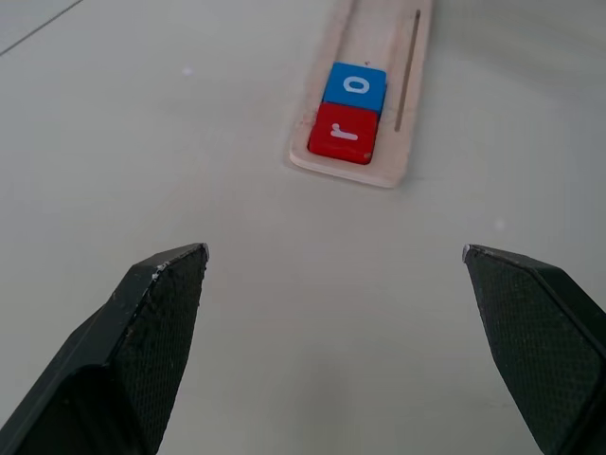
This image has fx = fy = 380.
When the spot at <536, 368> and the spot at <428, 156> are compared by camera distance, the farther is the spot at <428, 156>.
When the spot at <144, 394> and the spot at <387, 20> are compared by camera distance, the farther is the spot at <387, 20>.
When the spot at <509, 388> and the spot at <424, 71> are compared by camera distance, the farther is the spot at <424, 71>.
